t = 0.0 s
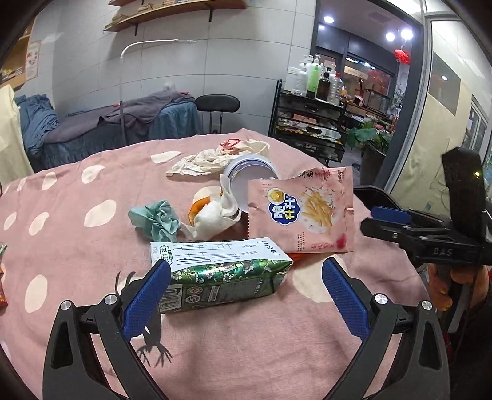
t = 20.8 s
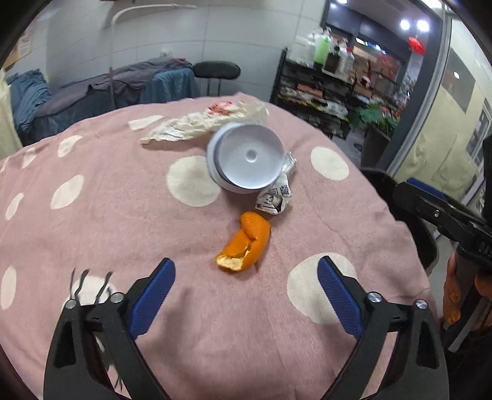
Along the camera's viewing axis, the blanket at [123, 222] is 16 cm out.
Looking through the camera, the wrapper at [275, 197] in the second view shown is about 21 cm away.
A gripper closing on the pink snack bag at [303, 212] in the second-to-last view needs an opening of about 9 cm.
